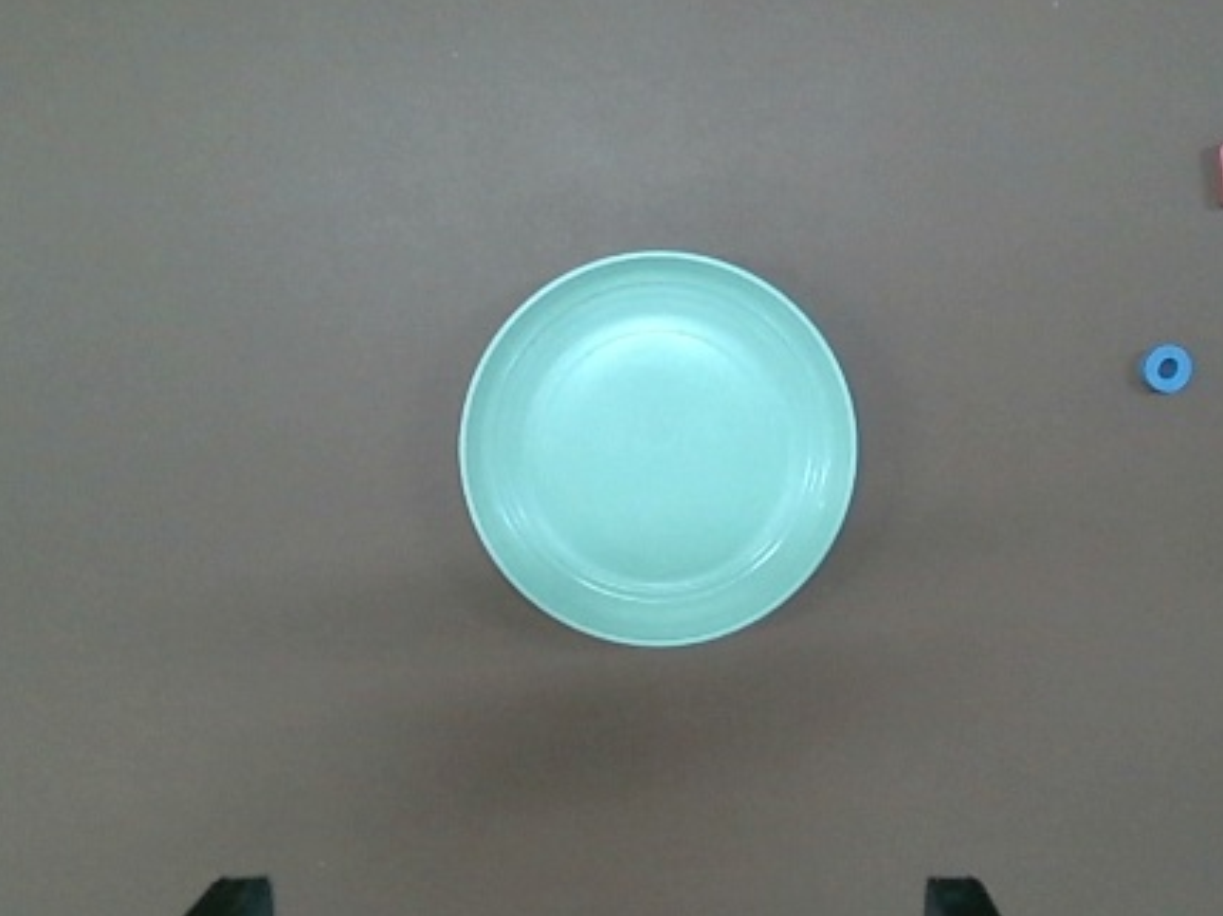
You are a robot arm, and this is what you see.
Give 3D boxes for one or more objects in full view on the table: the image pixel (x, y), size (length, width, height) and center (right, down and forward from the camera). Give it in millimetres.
mint green plate: [655, 448]; [192, 192, 21]; [24, -4, 562] mm

